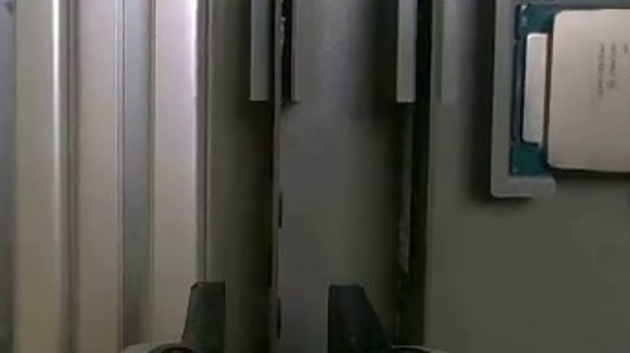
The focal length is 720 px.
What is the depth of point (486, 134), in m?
0.197
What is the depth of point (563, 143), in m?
0.187
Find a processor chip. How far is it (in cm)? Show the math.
Position in the image: (623, 61)
Edges: (617, 172), (626, 10)
Size in the image = sqrt((626 - 617)^2 + (172 - 10)^2) = 162 px
Physical size: about 4.2 cm
Distance = focal length * physical size / size in the image = 720 * 4.2 / 162 = 18.7 cm
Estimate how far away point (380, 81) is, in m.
0.200
